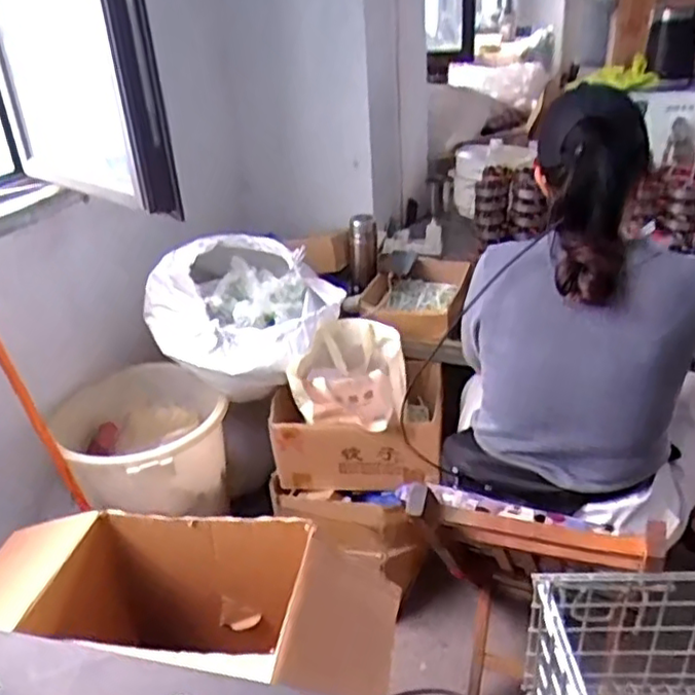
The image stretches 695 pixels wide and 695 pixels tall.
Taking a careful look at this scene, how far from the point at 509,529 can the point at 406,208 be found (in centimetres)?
173.9

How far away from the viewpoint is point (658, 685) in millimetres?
967

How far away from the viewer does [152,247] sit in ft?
5.722

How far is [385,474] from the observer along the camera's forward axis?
4.865 feet

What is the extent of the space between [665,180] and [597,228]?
59.8cm

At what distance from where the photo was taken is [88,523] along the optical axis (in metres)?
1.202

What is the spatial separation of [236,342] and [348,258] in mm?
475

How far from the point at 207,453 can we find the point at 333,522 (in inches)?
12.61

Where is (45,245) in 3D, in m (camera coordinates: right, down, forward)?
(-0.697, -0.236, 1.573)

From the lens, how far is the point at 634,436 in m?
1.066

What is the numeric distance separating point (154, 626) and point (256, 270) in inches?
30.92

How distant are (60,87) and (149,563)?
0.914 m

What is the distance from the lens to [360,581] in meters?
1.125

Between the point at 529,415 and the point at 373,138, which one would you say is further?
the point at 373,138

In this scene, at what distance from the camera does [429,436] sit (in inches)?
54.54

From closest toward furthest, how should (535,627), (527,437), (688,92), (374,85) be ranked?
1. (535,627)
2. (527,437)
3. (688,92)
4. (374,85)

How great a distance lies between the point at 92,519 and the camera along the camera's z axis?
1.202 metres

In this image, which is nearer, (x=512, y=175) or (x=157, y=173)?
(x=157, y=173)

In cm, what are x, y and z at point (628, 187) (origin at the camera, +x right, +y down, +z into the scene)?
(44.4, -25.3, 107.6)

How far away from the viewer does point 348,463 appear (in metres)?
1.478

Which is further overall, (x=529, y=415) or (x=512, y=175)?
(x=512, y=175)

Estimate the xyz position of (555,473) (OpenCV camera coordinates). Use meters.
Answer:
(0.338, 0.205, 1.106)

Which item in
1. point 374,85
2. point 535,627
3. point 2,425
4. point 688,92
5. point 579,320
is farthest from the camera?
point 374,85
